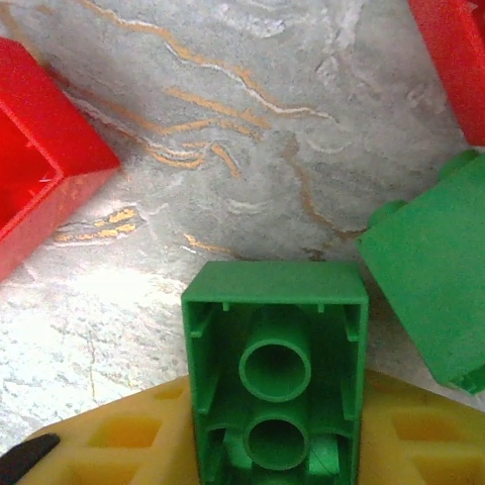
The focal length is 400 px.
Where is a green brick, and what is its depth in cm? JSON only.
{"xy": [276, 328], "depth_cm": 7.3}
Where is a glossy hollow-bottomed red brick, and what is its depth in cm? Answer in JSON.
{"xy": [26, 159], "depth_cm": 7.6}
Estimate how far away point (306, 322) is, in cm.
8.2
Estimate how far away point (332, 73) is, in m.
0.08
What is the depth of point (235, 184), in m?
0.09
